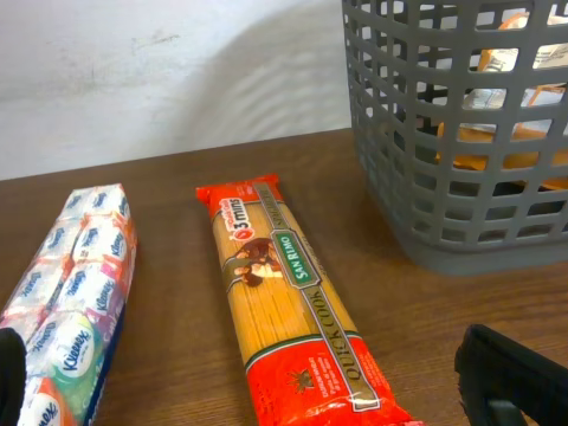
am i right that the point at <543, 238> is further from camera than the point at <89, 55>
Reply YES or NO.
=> NO
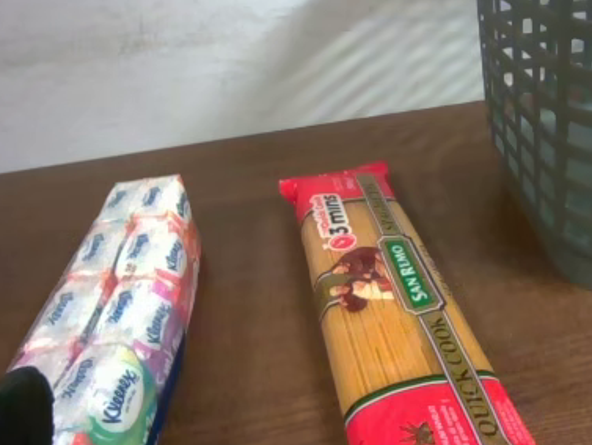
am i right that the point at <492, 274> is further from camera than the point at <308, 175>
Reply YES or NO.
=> NO
